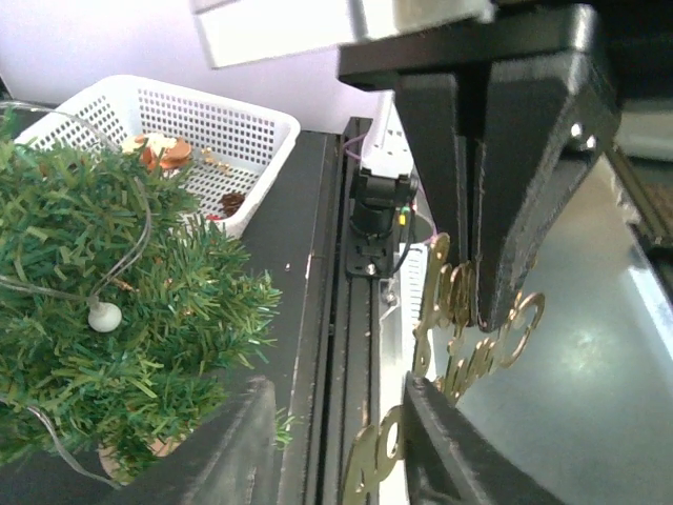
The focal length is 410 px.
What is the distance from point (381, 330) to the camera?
0.544 metres

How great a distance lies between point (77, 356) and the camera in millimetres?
180

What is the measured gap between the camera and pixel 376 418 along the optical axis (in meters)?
0.472

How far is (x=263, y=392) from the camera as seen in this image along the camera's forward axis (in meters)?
0.083

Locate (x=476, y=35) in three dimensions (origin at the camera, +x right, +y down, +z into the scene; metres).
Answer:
(0.033, -0.053, 0.099)

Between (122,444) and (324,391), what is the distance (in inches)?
10.00

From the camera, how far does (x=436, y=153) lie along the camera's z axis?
0.118m

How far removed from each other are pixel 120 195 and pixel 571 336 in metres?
0.582

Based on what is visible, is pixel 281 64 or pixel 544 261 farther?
pixel 281 64

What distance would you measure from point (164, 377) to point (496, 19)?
0.781 ft

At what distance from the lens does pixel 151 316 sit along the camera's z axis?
0.226m

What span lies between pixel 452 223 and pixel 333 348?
0.423 metres

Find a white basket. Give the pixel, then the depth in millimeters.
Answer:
(216, 122), 687 millimeters

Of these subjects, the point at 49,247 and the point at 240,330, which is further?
the point at 240,330

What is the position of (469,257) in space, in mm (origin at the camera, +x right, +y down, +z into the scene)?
(39, 1, 124)

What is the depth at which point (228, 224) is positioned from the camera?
49.9cm

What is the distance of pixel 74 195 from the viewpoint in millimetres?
176
